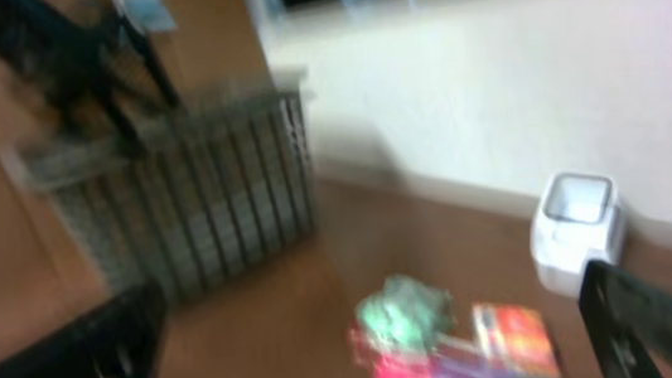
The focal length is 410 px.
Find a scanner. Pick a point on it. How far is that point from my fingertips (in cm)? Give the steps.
Where the fingertips would meet: at (362, 300), depth ≈ 9.5 cm
Scanner: at (578, 229), depth ≈ 50.4 cm
Forward = object depth - fingertip depth = 50.4 - 9.5 = 40.9 cm
Right of the fingertips ≈ 26.7 cm
Down from the fingertips ≈ 6.3 cm
Straight-line distance = √(forward² + right² + down²) = √(40.9² + 26.7² + 6.3²) = 49.2 cm
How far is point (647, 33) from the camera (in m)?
0.51
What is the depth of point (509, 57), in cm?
64.0
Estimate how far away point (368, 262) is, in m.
0.64
